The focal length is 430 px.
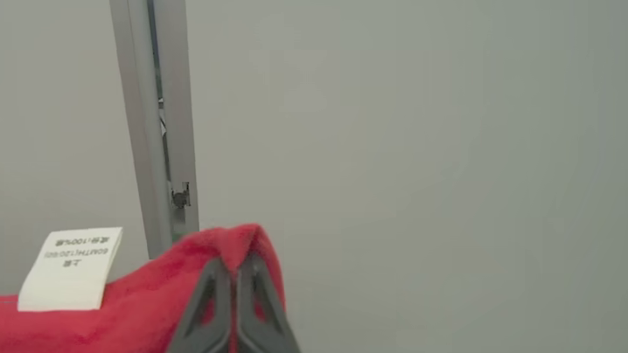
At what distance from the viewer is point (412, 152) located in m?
0.55

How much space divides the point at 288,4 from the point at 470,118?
243 millimetres

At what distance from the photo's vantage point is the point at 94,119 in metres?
0.47

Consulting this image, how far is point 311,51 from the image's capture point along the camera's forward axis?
1.583ft

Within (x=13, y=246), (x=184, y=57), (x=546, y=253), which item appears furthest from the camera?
(x=546, y=253)

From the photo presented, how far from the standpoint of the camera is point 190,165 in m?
0.52

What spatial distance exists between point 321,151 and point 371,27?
0.14 m

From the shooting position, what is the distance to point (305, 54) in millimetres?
483

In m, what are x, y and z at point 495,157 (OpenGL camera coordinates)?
(0.211, 0.020, -0.569)

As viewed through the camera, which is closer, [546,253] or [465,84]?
[465,84]

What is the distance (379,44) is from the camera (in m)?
0.49

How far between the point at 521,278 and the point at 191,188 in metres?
0.48

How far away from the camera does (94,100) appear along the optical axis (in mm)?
464

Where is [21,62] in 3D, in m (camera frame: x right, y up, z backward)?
(-0.313, 0.127, -0.431)

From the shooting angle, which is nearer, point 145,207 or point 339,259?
point 145,207

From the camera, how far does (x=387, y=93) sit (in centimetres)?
51.5

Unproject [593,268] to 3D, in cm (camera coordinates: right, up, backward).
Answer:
(38.6, -13.2, -66.7)

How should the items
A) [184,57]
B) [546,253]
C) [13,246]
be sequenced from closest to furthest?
1. [184,57]
2. [13,246]
3. [546,253]

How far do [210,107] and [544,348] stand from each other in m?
0.64

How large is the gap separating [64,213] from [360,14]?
1.394 ft

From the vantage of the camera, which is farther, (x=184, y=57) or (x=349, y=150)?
(x=349, y=150)

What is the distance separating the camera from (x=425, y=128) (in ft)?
1.77

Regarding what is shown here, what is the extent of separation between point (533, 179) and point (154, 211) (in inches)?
18.72
